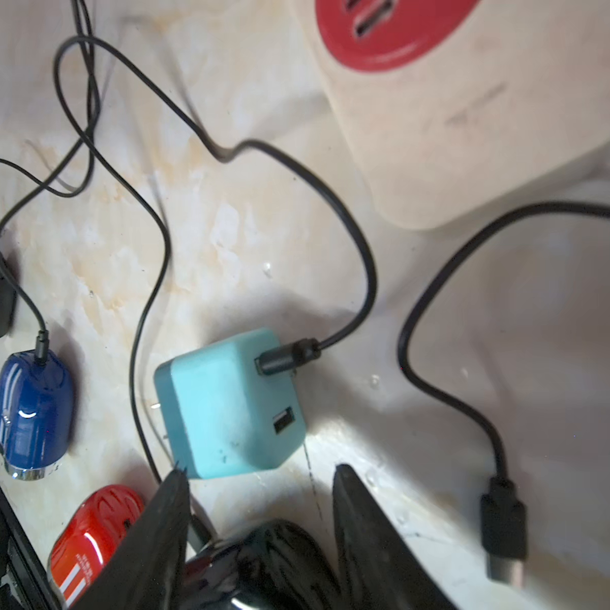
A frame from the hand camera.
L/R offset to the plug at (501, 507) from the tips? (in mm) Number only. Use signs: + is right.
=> +60
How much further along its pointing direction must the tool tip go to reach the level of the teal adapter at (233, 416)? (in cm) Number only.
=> 1.9
